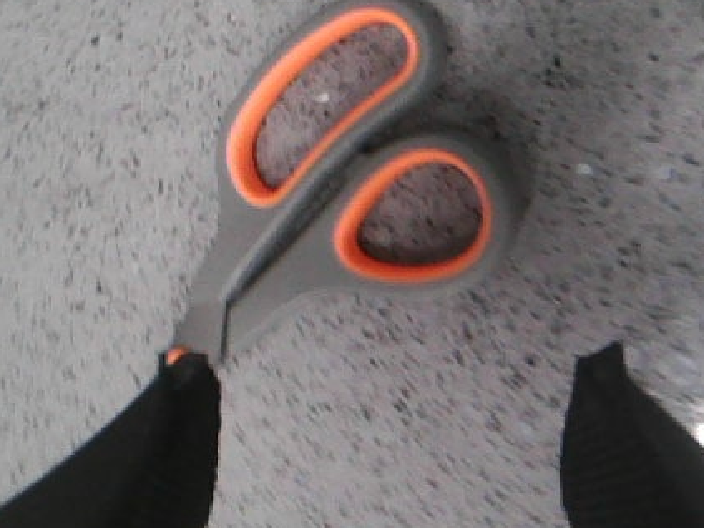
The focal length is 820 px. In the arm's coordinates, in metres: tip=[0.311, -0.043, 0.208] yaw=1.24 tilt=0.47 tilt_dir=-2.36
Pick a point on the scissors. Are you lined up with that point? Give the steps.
Scissors: pixel (288, 234)
Spot straight below the gripper: (534, 277)
Error right in the image: about -0.062 m
Error up in the image: about 0.004 m
Image right, in the arm's axes = (cos(yaw), sin(yaw)) = (cos(1.24), sin(1.24)) = (0.325, 0.946)
Image up, in the arm's axes = (-sin(yaw), cos(yaw)) = (-0.946, 0.325)
Move = error right * image right + error up * image up = -0.062 * (0.325, 0.946) + 0.004 * (-0.946, 0.325) = (-0.024, -0.057) m
Target = tip + move = (0.311, -0.043) + (-0.024, -0.057) = (0.287, -0.100) m
Distance to move = sqrt((-0.024)^2 + (-0.057)^2) = 0.062 m
Lined up (within 0.02 m)? 0.062 >= 0.02, so no
